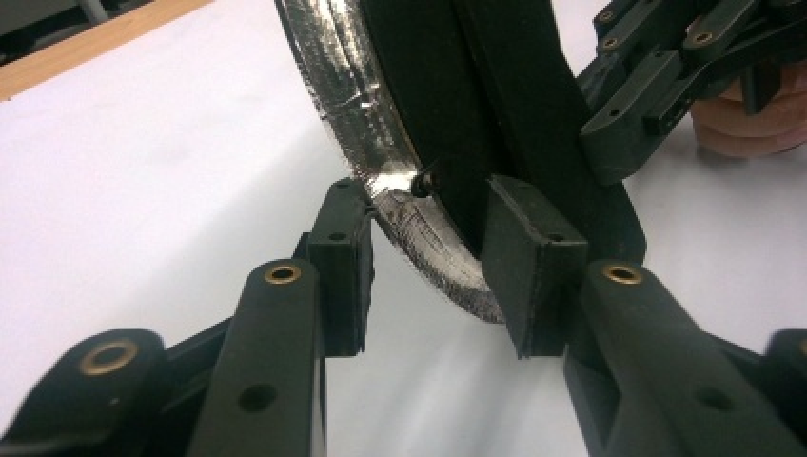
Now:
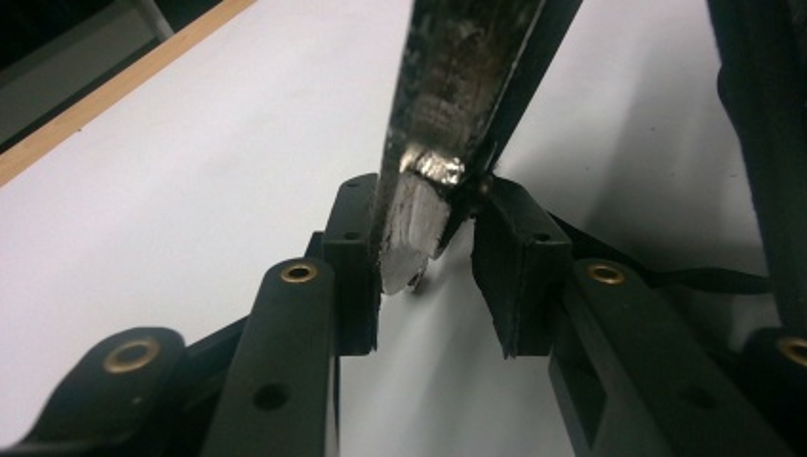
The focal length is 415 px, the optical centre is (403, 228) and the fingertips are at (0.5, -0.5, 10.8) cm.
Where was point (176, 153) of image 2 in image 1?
[124, 136]
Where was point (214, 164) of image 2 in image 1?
[166, 151]
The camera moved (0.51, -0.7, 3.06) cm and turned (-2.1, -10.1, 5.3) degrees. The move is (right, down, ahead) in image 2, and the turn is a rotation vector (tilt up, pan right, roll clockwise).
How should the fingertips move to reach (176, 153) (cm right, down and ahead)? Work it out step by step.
Same point in image 1: (124, 136)
Lens distortion: small
Corrected for the turn = (124, 136) rotated by (2.1, 10.1, -5.3) degrees = (211, 150)
Parallax in x = 211 − 176 = 35 px
Pixels from centre = 211 − 403 = -192 px
Depth = (focal length × move right − pixels from centre × move ahead) ÷ parallax = (415 × 0.51 − (-192) × 3.06) ÷ 35 = (211.65 − (-587.52)) ÷ 35 = 799.17 ÷ 35 = 22.8 cm
Right of the camera ≈ -12.6 cm
Down from the camera ≈ -4.2 cm
Offset = (right, down, depth) − fingertips = (-12.6, -4.2, 22.8) − (0.5, -0.5, 10.8) = (-13.1, -3.7, 12.0) cm
Between the fingers? no
